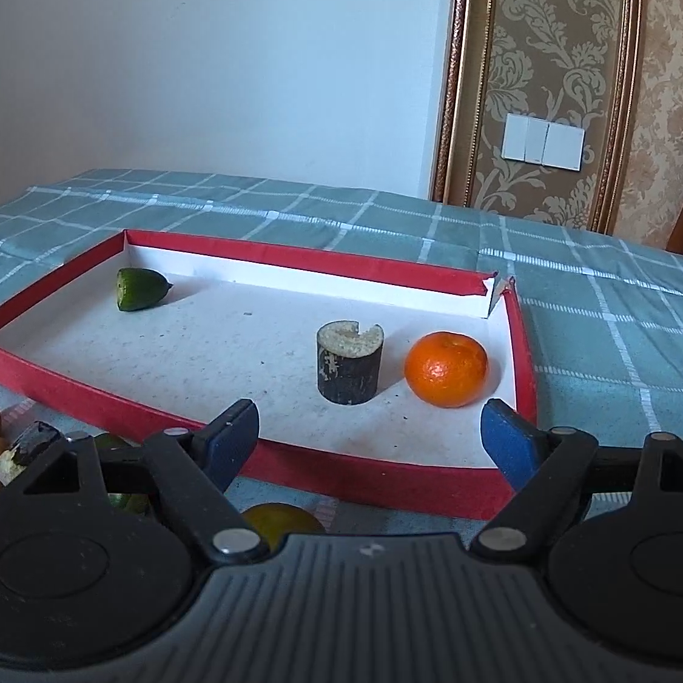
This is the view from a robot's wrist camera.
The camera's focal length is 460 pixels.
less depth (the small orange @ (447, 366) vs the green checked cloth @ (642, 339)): small orange
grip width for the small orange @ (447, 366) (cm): 4.4
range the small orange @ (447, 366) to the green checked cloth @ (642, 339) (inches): 8.4
